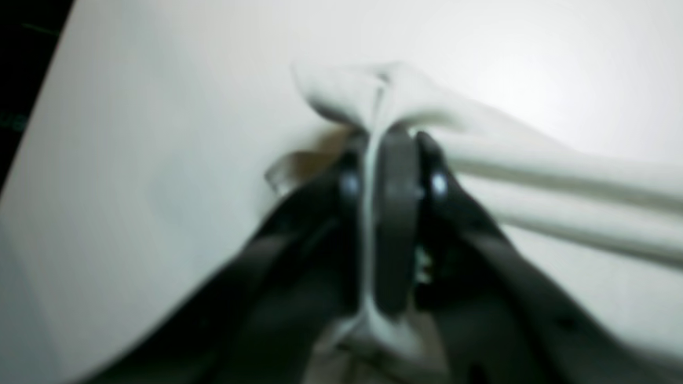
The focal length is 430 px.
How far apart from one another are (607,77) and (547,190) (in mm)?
64

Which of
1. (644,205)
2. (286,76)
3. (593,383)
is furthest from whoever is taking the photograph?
(286,76)

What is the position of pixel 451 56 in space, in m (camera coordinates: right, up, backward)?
(0.051, 0.062, -0.192)

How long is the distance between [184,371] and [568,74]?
18.5 cm

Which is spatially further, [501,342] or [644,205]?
[644,205]

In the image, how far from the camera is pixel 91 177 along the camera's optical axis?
9.24 inches

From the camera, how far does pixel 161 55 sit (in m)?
0.234

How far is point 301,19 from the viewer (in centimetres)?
21.4

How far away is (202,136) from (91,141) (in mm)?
65

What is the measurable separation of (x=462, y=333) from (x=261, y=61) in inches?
6.90

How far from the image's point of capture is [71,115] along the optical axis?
243 millimetres

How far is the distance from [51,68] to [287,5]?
14.1 centimetres

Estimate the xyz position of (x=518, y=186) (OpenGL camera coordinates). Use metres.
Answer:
(0.068, 0.002, -0.157)

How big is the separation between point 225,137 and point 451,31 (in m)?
0.121

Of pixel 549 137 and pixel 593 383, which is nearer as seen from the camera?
pixel 593 383

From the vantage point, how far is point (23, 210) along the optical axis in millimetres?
243

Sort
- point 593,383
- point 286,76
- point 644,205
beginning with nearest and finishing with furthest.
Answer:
point 593,383 → point 644,205 → point 286,76

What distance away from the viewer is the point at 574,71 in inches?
6.94

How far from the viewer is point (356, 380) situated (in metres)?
0.169

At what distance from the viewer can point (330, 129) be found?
0.203m

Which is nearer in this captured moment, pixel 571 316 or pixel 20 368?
pixel 571 316

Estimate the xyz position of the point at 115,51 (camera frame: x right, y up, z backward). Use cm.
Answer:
(-12.2, 7.6, -24.2)

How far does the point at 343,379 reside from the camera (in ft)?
0.560
